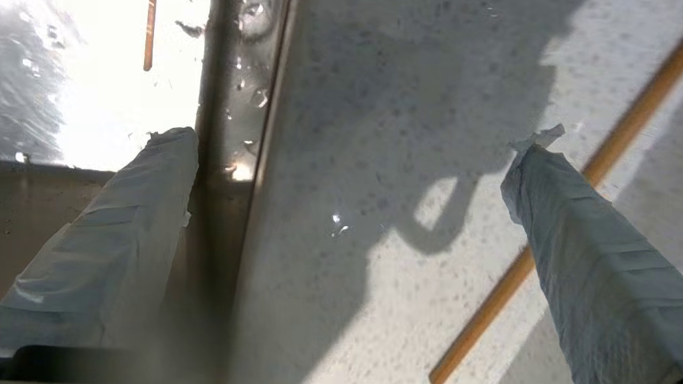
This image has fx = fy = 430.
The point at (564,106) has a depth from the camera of 16.7 cm.
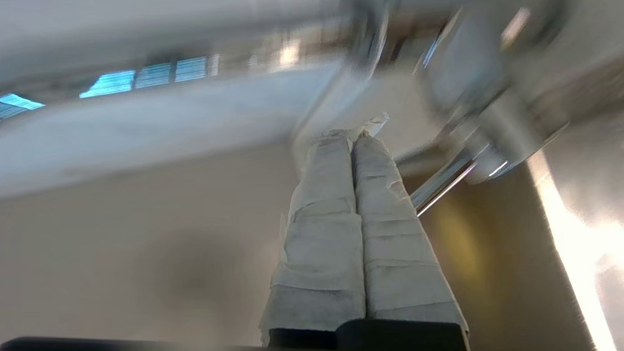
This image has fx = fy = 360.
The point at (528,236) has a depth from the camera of 46.6 cm.
